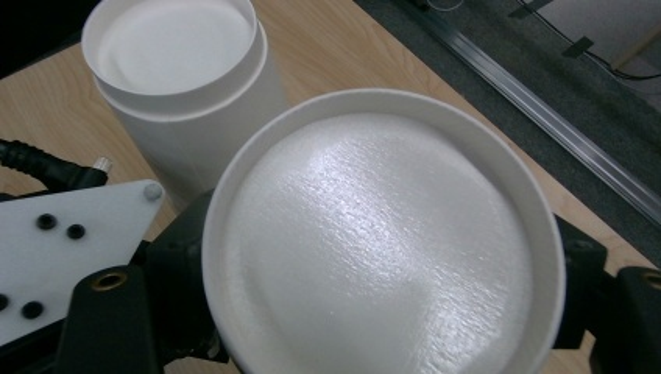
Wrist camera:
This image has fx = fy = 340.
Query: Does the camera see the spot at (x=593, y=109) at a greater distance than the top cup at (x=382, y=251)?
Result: Yes
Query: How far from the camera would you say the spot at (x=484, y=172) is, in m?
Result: 0.08
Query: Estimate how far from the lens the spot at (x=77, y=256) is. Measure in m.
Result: 0.10
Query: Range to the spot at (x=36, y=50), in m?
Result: 0.90
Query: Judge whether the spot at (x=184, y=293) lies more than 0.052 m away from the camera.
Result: Yes
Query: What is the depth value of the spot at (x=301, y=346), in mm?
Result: 66
